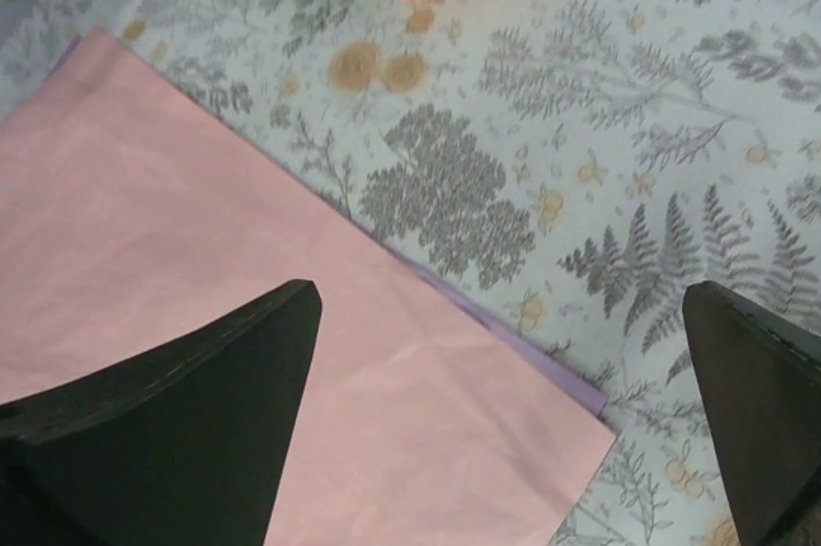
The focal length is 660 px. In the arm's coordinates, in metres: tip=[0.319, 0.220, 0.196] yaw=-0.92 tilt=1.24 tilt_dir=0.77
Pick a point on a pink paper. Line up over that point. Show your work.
Pink paper: pixel (109, 223)
Where the gripper would land: (642, 374)
Gap right in the image ≈ -0.384 m
Gap up in the image ≈ 0.124 m
Image right, in the arm's axes = (cos(yaw), sin(yaw)) = (cos(-0.92), sin(-0.92)) = (0.606, -0.796)
Image up, in the arm's axes = (-sin(yaw), cos(yaw)) = (0.796, 0.606)
Move = gap right × image right + gap up × image up = -0.384 × (0.606, -0.796) + 0.124 × (0.796, 0.606) = (-0.134, 0.381) m
Target = tip + move = (0.319, 0.220) + (-0.134, 0.381) = (0.185, 0.601) m
Distance to move = √((-0.134)² + 0.381²) = 0.404 m
Lined up to begin with (within 0.02 m)? 0.404 ≥ 0.02, so no
